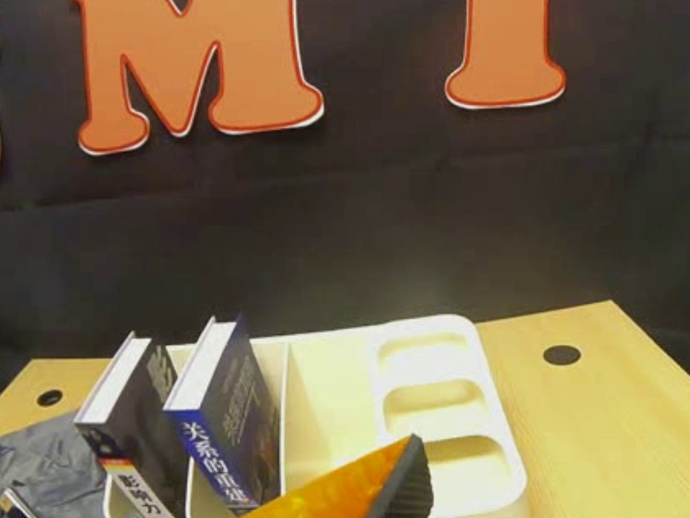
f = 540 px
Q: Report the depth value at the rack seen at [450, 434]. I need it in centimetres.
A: Around 39.4 cm.
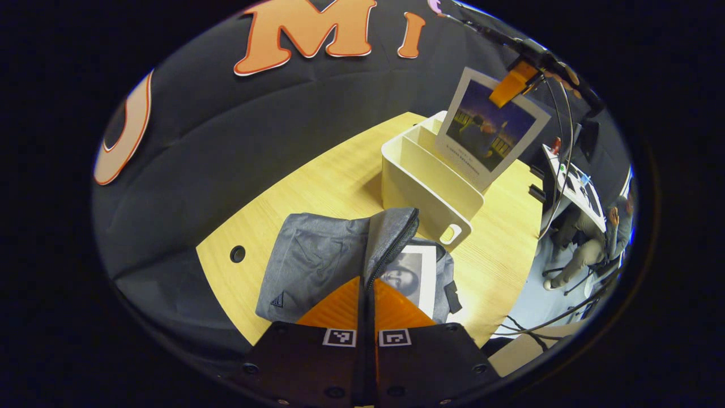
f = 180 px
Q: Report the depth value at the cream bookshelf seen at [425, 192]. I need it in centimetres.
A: Around 32.0 cm.
